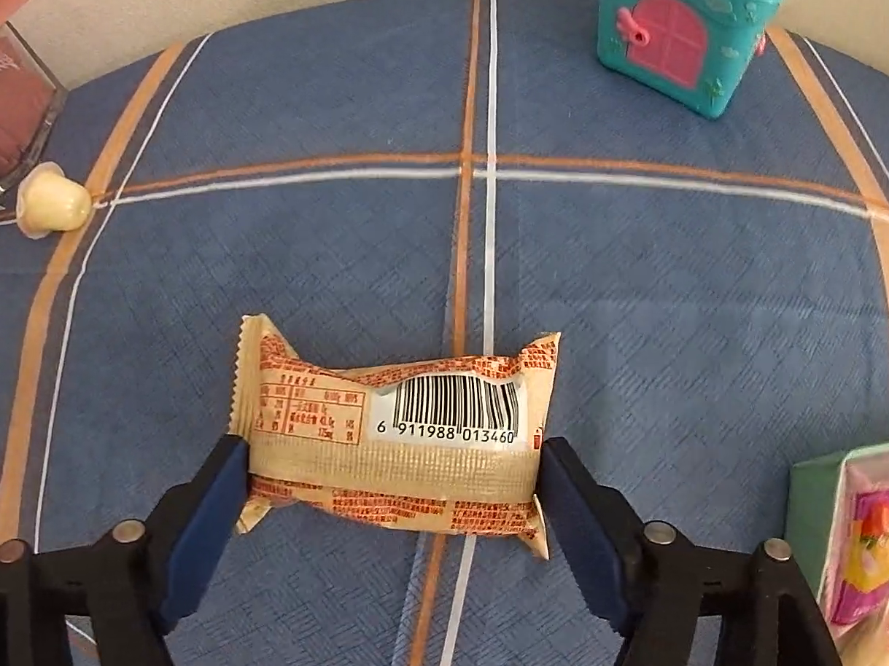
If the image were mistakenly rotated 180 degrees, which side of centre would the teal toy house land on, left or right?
left

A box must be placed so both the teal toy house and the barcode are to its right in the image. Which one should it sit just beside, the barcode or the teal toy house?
the barcode

